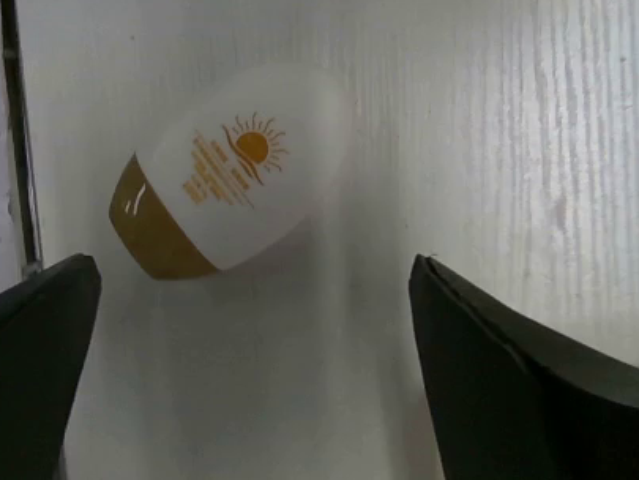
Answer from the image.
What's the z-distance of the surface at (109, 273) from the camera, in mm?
about 255 millimetres

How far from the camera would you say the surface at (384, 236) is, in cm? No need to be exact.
about 23 centimetres

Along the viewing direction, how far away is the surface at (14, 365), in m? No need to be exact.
about 0.10 metres

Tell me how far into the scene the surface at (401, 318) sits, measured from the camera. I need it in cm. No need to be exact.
about 24 centimetres

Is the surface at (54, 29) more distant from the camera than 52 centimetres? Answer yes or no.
no

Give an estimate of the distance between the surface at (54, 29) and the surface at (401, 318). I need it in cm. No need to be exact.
about 18 centimetres

